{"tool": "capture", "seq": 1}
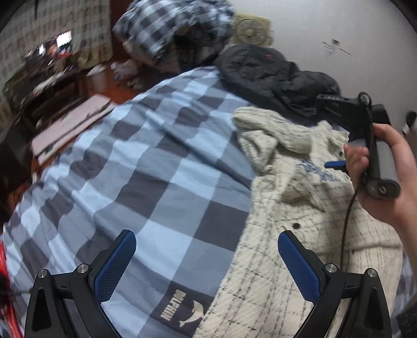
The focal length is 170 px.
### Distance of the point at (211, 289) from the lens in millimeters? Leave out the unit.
199

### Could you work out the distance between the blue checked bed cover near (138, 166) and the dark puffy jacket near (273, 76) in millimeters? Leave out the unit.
628

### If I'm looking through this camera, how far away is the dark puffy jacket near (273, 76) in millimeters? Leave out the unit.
600

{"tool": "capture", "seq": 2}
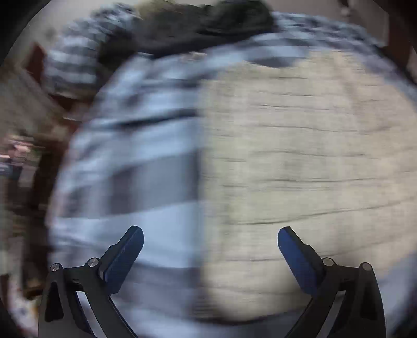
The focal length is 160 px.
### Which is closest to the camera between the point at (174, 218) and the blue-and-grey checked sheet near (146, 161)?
point at (174, 218)

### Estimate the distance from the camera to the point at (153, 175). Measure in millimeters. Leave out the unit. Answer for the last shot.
250

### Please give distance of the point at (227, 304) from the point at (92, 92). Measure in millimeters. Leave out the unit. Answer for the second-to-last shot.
2147

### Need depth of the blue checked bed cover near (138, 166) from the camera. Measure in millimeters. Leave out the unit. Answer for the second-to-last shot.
327

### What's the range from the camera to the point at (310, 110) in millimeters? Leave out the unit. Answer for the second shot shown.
223

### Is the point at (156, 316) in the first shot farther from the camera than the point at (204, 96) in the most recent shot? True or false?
False

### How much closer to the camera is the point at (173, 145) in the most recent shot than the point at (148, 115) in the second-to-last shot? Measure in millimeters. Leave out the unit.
174

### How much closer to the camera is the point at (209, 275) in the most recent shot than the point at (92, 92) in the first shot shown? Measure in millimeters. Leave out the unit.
1296

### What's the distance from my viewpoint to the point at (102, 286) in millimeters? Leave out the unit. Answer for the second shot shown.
47

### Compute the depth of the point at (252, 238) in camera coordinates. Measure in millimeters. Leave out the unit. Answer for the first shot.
231

